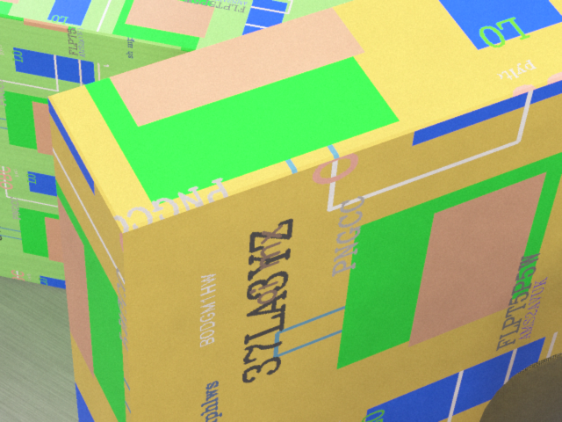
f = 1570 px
further back: point 335,396 or point 55,296 = point 55,296
further back: point 271,9 or point 292,56 = point 271,9
estimated depth of point 341,58 = 18.3 inches
